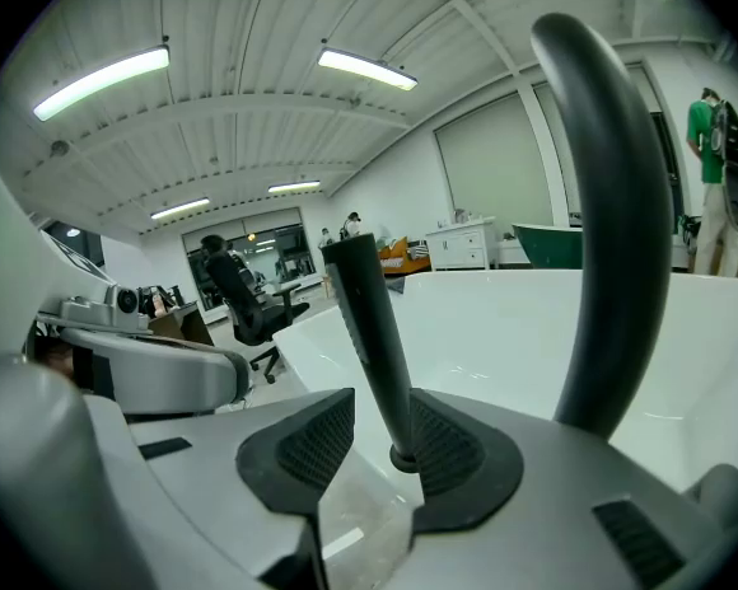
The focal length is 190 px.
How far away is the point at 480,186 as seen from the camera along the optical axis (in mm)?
2503

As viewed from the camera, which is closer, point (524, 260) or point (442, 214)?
point (524, 260)

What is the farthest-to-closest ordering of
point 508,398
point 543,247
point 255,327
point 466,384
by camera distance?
point 543,247
point 255,327
point 466,384
point 508,398

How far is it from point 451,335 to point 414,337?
16.3 cm

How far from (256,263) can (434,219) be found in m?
4.658

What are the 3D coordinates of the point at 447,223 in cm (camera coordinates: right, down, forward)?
(136.8, -127.1, 310.8)

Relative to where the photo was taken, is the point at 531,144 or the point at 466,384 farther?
the point at 531,144

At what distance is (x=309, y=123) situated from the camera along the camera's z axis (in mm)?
2345

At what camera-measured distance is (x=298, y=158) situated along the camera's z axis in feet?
10.764

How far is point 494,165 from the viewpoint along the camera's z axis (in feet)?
7.230

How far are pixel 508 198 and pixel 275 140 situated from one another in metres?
3.750

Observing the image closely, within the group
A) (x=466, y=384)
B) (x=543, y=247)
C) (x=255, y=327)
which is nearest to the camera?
(x=466, y=384)

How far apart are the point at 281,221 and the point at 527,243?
562.4 cm

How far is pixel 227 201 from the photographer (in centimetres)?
396.4

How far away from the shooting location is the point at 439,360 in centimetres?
82.9

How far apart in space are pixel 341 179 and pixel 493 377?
17.812 feet

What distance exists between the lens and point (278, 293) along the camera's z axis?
4.269 feet

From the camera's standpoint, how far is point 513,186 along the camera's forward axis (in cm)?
211.9

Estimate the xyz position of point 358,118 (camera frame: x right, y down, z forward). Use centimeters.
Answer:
(-20.8, -287.5, 248.7)

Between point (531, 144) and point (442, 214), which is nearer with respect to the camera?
point (531, 144)

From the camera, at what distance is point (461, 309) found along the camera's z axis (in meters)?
0.742

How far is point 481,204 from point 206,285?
6616 millimetres

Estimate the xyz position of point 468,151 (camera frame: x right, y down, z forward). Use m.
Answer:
(1.558, -2.281, 2.404)
